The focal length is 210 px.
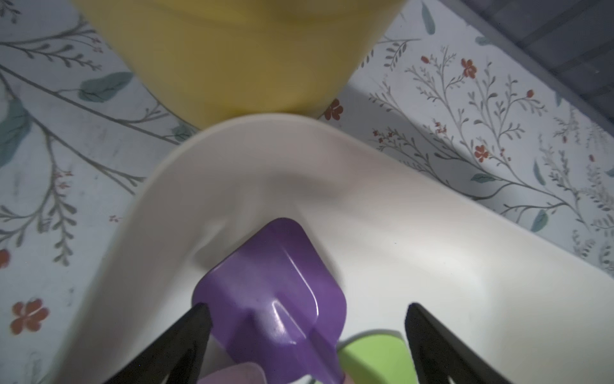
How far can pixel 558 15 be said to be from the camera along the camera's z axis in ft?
0.703

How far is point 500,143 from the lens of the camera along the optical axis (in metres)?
0.206

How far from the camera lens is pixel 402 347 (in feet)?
0.525

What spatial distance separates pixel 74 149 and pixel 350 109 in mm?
179

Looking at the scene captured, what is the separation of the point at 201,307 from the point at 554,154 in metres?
0.340

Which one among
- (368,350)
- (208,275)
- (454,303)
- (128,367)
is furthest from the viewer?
(454,303)

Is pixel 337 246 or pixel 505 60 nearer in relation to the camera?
pixel 337 246

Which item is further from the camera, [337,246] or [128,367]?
[337,246]

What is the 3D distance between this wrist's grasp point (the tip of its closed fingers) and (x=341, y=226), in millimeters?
70

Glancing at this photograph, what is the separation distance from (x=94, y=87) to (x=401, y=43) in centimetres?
22.6

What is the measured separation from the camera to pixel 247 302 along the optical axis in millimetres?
126

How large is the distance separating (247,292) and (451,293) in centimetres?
16.4

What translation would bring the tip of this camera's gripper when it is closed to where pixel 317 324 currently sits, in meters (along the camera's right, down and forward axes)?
(0.007, 0.029, 0.040)

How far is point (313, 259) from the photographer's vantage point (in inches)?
5.41

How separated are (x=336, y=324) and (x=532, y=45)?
35.3cm

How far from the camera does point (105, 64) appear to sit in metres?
0.131

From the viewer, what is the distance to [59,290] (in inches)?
4.62

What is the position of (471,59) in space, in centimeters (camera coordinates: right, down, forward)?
(15.7, -11.8, 20.5)

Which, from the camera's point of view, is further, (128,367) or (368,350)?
(368,350)

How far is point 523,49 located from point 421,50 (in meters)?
0.166

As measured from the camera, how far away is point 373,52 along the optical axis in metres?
0.179

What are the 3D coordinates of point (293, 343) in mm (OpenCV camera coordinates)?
(-8, 87, 131)

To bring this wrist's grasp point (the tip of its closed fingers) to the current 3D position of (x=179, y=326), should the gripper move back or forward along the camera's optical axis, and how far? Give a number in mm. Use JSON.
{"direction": "back", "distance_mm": 18}

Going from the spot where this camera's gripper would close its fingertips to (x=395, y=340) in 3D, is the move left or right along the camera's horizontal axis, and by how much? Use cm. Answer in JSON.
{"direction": "right", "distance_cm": 6.6}

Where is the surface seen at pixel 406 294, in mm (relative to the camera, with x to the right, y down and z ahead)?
(78, 75, 167)

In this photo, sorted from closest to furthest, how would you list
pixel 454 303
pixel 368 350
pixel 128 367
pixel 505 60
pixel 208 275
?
pixel 128 367, pixel 208 275, pixel 368 350, pixel 454 303, pixel 505 60

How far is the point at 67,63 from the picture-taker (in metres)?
0.127
